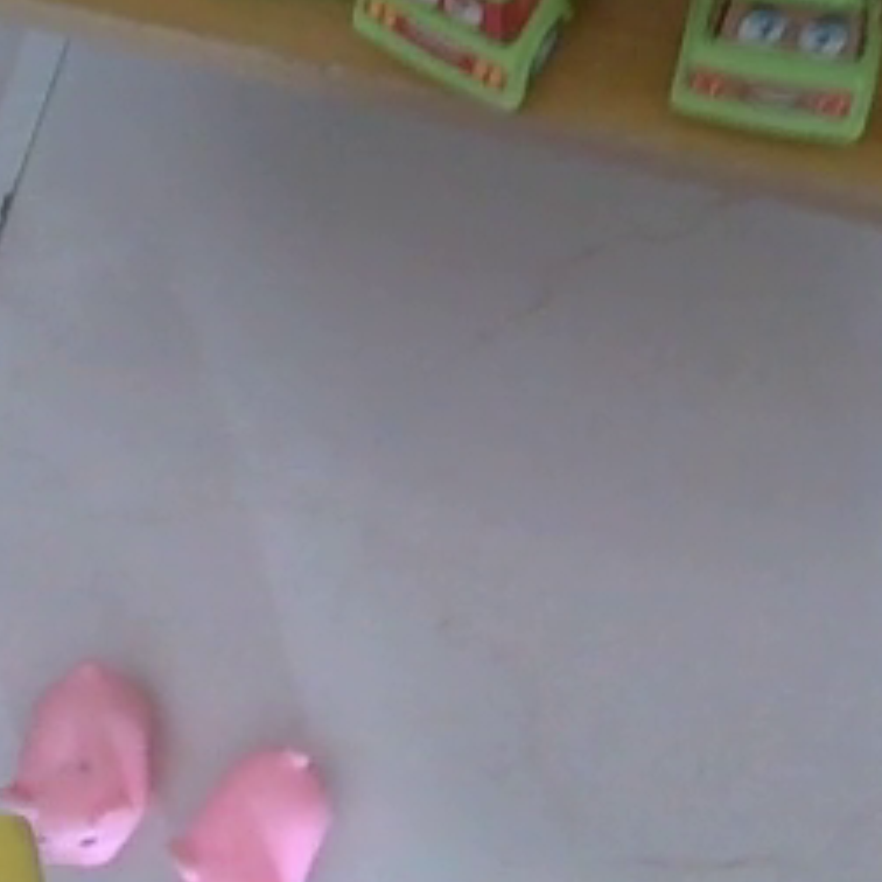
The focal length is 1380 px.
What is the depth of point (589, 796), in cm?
35.1
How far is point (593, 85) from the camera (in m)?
0.218
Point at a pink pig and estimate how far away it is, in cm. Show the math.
Position in the image: (82, 764)
Edges: (24, 741), (147, 792)
Size in the image = √((147 − 24)² + (792 − 741)²) = 133 px
Physical size ≈ 3.2 cm
Depth = focal length × physical size ÷ size in the image = 1380 × 3.2 ÷ 133 = 33.2 cm
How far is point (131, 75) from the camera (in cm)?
39.5
